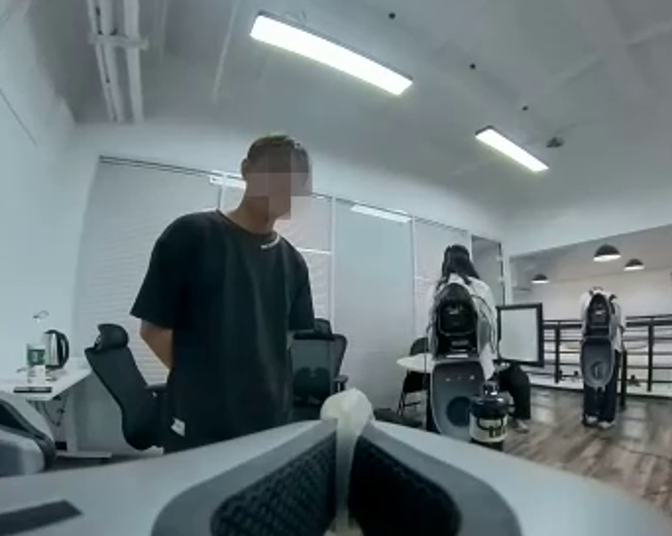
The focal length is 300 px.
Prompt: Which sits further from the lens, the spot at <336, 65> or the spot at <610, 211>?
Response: spot at <610, 211>

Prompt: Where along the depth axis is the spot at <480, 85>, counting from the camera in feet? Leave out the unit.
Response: 9.2

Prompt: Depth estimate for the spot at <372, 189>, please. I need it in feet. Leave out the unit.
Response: 10.8

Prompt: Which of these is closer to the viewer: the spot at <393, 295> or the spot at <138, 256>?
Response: spot at <138, 256>

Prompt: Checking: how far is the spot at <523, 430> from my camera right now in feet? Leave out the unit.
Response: 7.6

